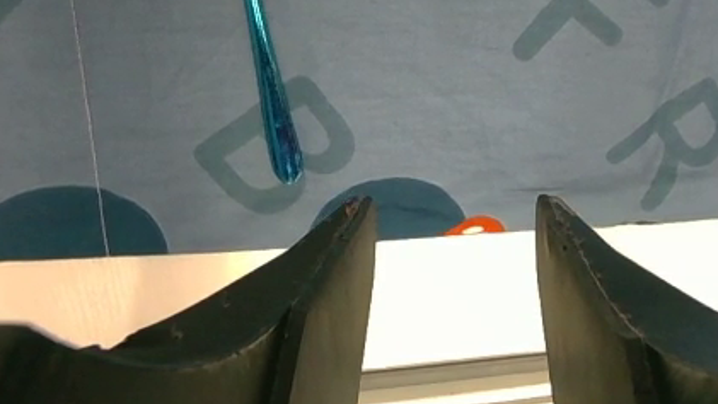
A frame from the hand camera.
end effector tip to the thin blue utensil distance: 5 inches
